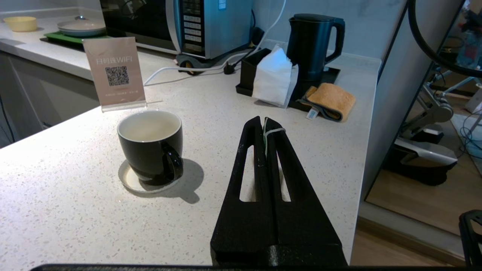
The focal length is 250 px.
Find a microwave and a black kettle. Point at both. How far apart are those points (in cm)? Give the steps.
Microwave: pixel (200, 28), depth ~ 76.1 cm
Black kettle: pixel (311, 25), depth ~ 69.0 cm
Difference in the image plane ~ 33.0 cm
Depth difference = 76.1 - 69.0 = 7.1 cm
Straight-line distance = sqrt(difference in the image plane**2 + depth difference**2) = sqrt(33.0**2 + 7.1**2) = 33.8 cm
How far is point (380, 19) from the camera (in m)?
0.84
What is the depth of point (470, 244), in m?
0.36
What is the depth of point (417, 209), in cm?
146.2
